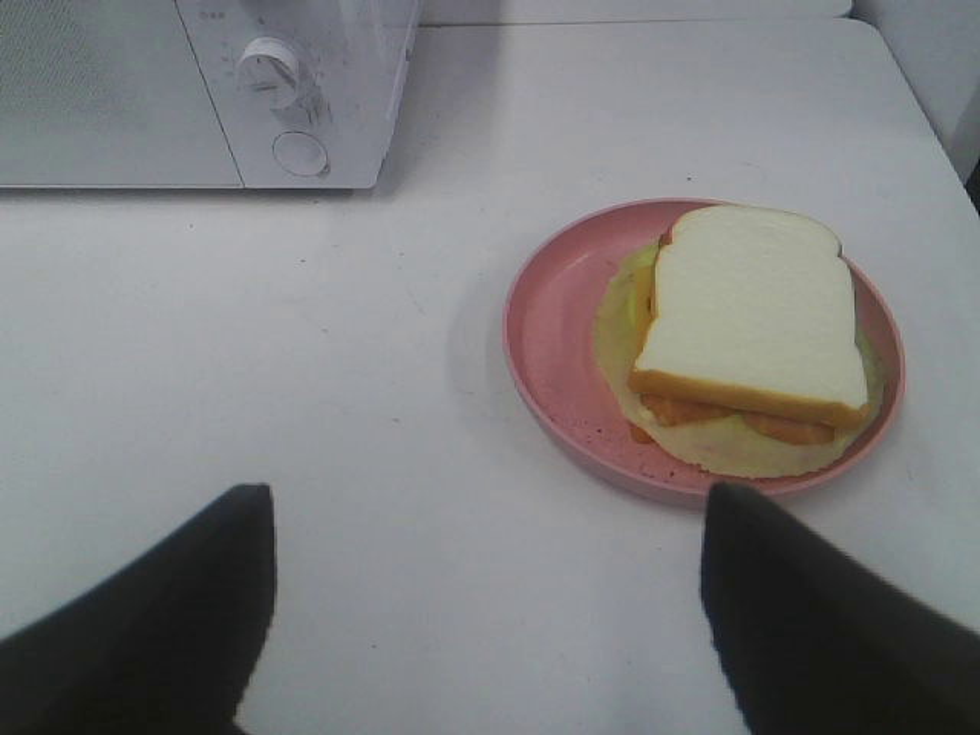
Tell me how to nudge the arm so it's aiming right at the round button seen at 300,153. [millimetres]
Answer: 116 mm left and 5 mm up to line up with the round button seen at 300,153.
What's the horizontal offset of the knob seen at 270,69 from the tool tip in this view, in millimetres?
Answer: 118 mm left or so.
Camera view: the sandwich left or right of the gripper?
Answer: Going by the photo, right.
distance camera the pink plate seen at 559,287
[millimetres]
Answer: Looks like 466 mm.
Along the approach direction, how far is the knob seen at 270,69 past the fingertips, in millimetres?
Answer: Still 366 mm.
